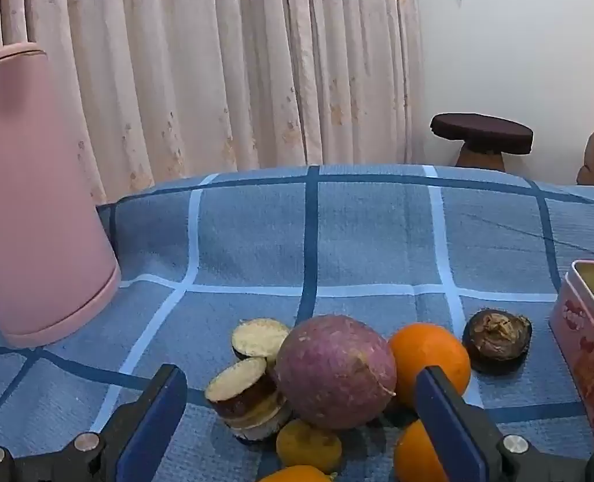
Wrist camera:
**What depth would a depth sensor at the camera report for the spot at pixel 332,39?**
1.432 meters

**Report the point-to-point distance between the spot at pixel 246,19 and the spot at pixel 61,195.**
1.158 meters

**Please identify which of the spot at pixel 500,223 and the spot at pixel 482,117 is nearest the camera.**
The spot at pixel 500,223

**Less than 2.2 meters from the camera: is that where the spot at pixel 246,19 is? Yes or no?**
Yes

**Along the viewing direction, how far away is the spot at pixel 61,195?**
0.226 meters

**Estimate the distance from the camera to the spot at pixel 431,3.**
1.936 meters

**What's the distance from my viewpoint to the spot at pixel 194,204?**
0.311 meters

